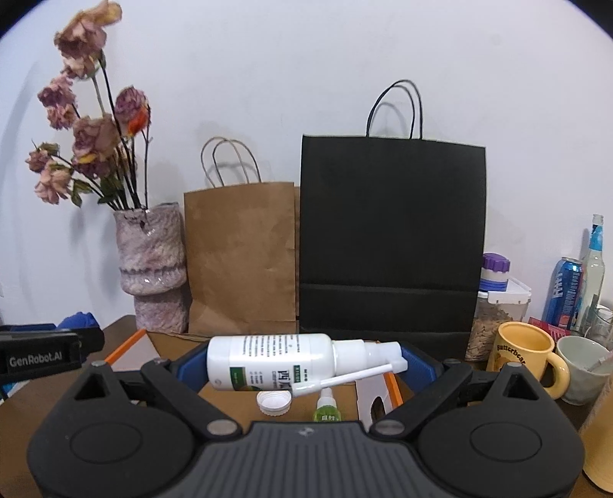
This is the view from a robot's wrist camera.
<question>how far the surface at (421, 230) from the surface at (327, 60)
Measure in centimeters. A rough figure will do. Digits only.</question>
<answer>33</answer>
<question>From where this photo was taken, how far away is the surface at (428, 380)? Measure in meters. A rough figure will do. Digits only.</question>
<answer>0.09</answer>
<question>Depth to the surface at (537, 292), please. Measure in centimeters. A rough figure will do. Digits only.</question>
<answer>43</answer>
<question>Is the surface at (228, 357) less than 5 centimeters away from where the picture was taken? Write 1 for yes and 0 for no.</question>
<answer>0</answer>
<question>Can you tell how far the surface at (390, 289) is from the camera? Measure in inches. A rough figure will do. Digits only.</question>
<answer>14</answer>
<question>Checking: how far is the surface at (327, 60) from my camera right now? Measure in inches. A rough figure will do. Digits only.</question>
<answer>15</answer>
